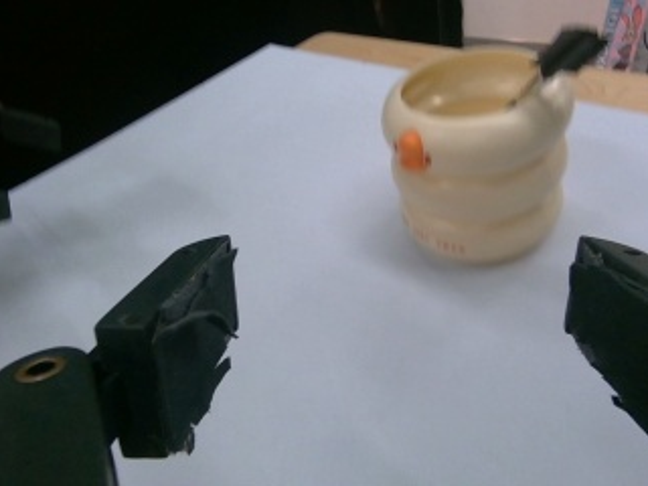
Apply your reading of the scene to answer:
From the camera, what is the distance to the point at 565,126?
212mm

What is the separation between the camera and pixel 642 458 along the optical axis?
6.72 inches

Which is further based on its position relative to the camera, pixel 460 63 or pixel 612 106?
pixel 612 106

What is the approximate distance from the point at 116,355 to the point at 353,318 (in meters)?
0.204

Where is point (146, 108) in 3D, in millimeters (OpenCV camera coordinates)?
(-473, -361, 1216)

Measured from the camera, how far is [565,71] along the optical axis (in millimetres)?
196

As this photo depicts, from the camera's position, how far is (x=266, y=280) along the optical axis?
310 millimetres

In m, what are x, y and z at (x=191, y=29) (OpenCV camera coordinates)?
(-0.355, -0.575, 1.210)

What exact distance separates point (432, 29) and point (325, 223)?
1225mm

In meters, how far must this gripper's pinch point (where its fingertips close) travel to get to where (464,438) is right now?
0.129

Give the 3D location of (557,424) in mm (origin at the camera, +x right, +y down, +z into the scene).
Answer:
(106, 82, 190)

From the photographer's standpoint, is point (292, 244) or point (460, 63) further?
point (292, 244)

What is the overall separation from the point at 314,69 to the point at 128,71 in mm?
805

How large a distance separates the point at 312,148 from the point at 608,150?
9.62 inches

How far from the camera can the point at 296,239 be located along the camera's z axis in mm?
330

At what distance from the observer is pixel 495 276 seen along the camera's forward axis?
10.07 inches

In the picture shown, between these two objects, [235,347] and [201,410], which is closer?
[201,410]

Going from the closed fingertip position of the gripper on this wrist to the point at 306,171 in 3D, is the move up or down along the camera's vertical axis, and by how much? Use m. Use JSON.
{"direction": "up", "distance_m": 0.072}

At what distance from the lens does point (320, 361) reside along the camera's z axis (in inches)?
9.90

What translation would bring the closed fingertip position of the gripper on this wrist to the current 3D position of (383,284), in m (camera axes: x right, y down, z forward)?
(0.020, 0.018, 0.165)

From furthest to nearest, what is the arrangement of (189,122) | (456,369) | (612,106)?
(189,122), (612,106), (456,369)

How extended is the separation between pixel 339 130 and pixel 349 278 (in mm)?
190

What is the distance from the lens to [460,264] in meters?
0.270

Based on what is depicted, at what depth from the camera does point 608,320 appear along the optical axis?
0.079m

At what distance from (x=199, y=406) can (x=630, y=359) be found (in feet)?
0.254

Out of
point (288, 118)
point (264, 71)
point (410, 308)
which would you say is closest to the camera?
point (410, 308)

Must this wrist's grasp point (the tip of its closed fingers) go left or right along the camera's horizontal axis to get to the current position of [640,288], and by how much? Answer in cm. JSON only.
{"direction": "right", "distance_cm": 3.7}
